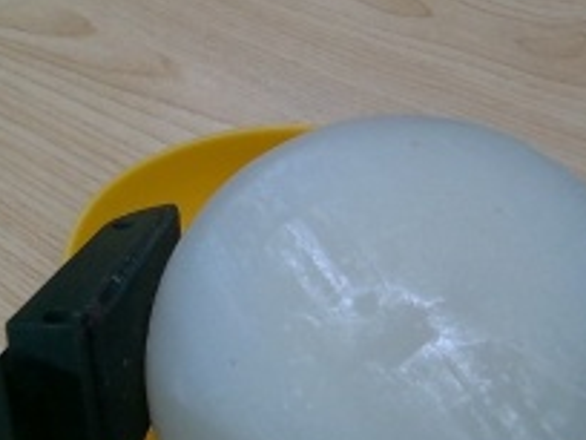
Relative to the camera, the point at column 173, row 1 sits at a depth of 22cm.
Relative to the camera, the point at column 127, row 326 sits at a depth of 8cm.
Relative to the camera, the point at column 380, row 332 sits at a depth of 7cm.
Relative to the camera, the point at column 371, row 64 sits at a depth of 19cm.
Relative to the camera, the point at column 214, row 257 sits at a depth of 8cm.
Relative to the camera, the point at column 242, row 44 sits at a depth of 20cm.
